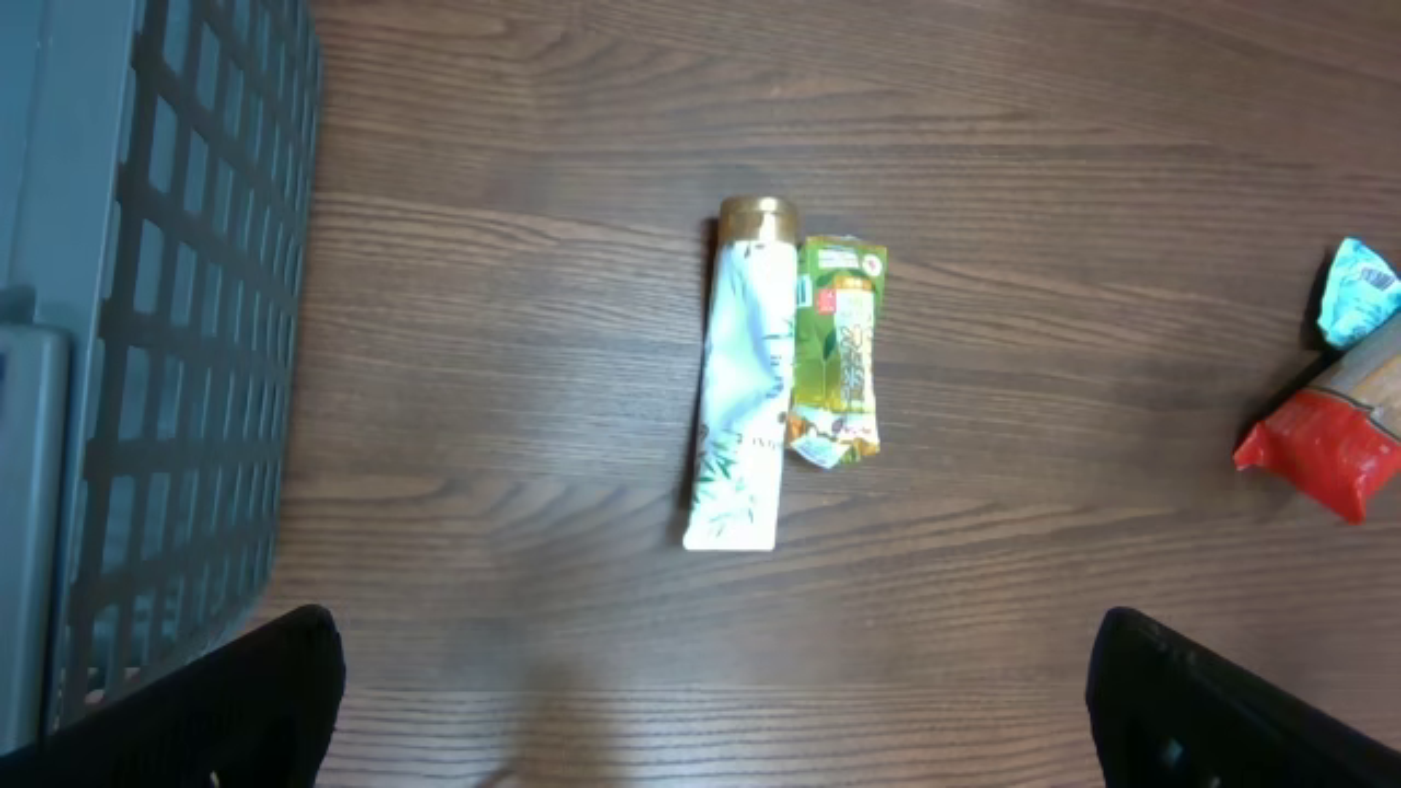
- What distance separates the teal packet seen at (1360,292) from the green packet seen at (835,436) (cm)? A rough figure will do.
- Looks like 46 centimetres.
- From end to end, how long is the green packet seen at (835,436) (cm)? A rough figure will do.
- Roughly 14 centimetres at its longest.
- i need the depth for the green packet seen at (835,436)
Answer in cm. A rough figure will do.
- Depth: 42 centimetres.
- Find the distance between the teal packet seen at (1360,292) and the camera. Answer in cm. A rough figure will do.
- About 54 centimetres from the camera.
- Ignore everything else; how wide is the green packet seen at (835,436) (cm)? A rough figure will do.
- I'd say 4 centimetres.
